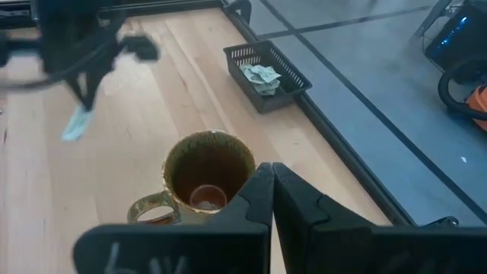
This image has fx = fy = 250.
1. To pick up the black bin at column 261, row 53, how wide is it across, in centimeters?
11.4 cm.
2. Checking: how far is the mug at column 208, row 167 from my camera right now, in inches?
12.8 in.
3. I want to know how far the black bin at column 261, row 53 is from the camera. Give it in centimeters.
53.6 cm.
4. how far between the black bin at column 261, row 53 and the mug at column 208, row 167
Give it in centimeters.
31.6 cm.
